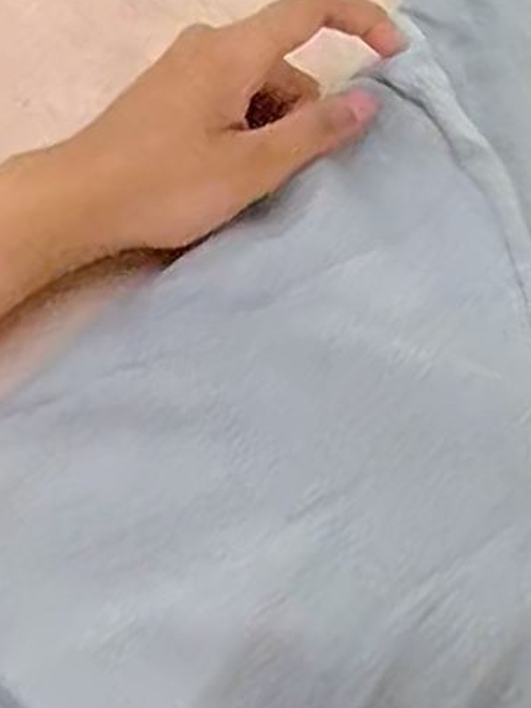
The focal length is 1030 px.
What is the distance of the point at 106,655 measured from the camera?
31.0 centimetres

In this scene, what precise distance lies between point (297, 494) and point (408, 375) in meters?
0.054

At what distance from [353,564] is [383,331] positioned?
0.255ft

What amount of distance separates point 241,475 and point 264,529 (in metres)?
0.018

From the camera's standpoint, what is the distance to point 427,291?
1.175 feet

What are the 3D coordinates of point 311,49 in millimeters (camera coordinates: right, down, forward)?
(17, -115, 376)

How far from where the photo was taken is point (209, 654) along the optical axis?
0.317 m

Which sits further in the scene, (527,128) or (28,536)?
(527,128)

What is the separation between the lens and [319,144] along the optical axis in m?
0.368

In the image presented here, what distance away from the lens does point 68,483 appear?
337 mm

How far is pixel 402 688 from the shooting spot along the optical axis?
0.319 metres

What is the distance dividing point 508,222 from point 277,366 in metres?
0.098

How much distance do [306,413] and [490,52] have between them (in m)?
0.165

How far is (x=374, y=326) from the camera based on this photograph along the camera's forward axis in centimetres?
35.5

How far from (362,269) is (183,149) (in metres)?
0.077

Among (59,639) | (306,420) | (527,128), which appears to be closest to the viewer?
(59,639)

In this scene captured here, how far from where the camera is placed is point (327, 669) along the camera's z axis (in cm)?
32.1

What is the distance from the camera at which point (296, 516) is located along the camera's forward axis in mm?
334

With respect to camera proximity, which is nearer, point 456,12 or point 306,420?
point 306,420

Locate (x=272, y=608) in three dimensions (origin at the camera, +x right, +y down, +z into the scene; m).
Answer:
(0.002, 0.077, 0.326)

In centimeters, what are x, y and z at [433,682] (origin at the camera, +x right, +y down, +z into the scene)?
(4.9, 9.6, 31.8)

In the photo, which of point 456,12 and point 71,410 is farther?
point 456,12

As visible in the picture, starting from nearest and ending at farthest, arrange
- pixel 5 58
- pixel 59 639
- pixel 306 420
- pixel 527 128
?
pixel 59 639
pixel 306 420
pixel 527 128
pixel 5 58
